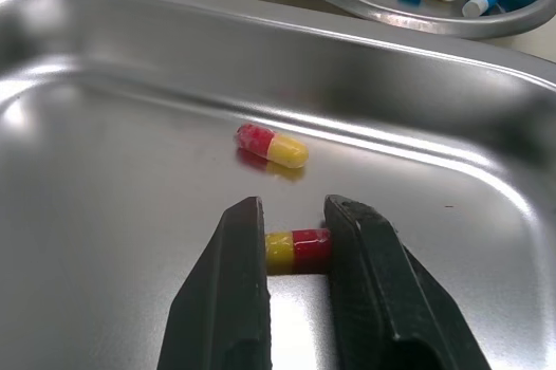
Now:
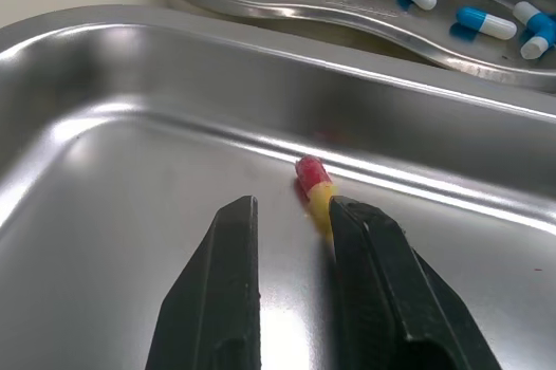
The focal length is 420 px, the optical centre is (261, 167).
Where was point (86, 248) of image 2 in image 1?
[8, 197]
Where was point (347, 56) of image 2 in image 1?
[262, 11]
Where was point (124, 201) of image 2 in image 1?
[51, 155]
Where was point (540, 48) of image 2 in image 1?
[479, 6]
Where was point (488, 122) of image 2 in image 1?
[401, 70]
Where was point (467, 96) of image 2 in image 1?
[376, 44]
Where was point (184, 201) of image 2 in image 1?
[108, 154]
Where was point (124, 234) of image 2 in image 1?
[46, 183]
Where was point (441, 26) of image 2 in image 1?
out of view
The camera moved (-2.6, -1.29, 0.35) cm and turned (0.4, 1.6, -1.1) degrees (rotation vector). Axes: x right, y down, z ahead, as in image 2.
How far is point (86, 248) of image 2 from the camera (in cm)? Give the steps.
In image 1: (8, 197)
Lens distortion: small
Corrected for the turn = (8, 197) rotated by (-0.4, -1.6, 1.1) degrees = (-9, 195)
Disparity in x = -9 - 86 = -95 px
Pixels from centre = -9 - 261 = -270 px
Depth = (focal length * move right - pixels from centre * move ahead) / disparity = (420 * (-2.6) - (-270) * 0.35) / (-95) = (-1092 - (-94.5)) / (-95) = -997.5 / (-95) = 10.5 cm
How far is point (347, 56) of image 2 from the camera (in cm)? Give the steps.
In image 1: (262, 11)
Lens distortion: small
Corrected for the turn = (262, 11) rotated by (-0.4, -1.6, 1.1) degrees = (253, 14)
Disparity in x = 253 - 347 = -94 px
Pixels from centre = 253 - 261 = -8 px
Depth = (focal length * move right - pixels from centre * move ahead) / disparity = (420 * (-2.6) - (-8) * 0.35) / (-94) = (-1092 - (-2.8)) / (-94) = -1089.2 / (-94) = 11.6 cm
